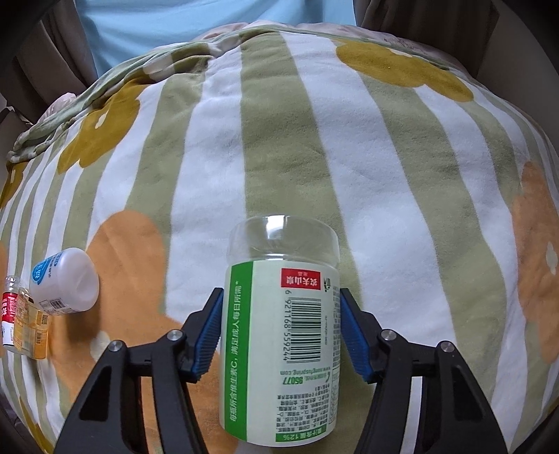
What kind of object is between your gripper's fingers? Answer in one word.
Container
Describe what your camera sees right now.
A striped green and white cloth with large orange and mustard-yellow flowers covers the surface in front of me. A clear-topped container with a green and white label stands upright between my black gripper fingers. More containers lie near the left edge, and there is blue and dark brown fabric in the background.
Depth reading at the green-label cup near x=281, y=335?
0.082 metres.
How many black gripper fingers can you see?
I can see two black gripper fingers.
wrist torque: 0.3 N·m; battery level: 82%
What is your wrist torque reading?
0.3 N·m
